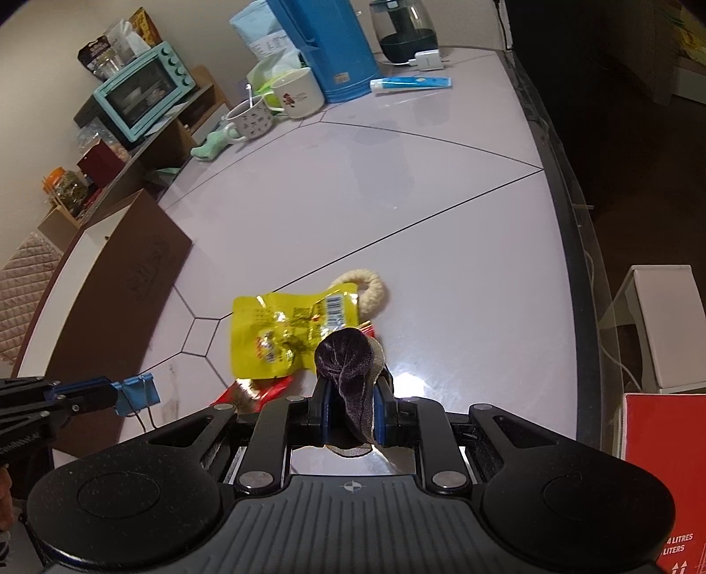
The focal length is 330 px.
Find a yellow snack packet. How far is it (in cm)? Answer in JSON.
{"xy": [278, 331], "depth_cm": 26.3}
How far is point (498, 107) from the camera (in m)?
0.381
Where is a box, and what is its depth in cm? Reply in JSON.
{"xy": [94, 321], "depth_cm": 29.1}
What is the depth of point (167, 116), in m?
1.004
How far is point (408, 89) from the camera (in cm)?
47.9
